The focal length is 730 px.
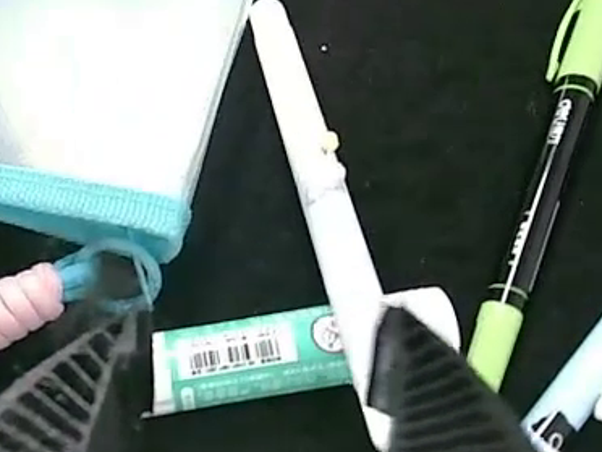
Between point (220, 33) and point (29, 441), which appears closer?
point (29, 441)

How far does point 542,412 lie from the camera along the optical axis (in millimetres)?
173

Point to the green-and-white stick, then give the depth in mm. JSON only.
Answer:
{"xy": [245, 358], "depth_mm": 171}

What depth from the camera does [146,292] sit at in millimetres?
182

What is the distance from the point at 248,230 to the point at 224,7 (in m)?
0.073

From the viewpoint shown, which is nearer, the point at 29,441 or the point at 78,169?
the point at 29,441

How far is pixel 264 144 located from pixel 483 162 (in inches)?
2.35

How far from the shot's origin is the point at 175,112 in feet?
0.676

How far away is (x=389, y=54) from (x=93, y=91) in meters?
0.087

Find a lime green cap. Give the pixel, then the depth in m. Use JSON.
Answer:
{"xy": [593, 33], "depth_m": 0.214}

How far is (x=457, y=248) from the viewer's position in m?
0.194

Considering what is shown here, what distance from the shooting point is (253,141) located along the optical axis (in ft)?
0.674

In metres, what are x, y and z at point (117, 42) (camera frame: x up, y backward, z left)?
(0.055, -0.215, 0.055)

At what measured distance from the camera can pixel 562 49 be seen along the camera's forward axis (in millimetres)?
221

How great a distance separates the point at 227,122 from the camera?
0.208m

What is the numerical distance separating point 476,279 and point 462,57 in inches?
2.69

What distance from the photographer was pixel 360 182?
0.201 metres

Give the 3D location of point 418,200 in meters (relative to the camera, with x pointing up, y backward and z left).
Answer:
(0.007, -0.199, -0.031)
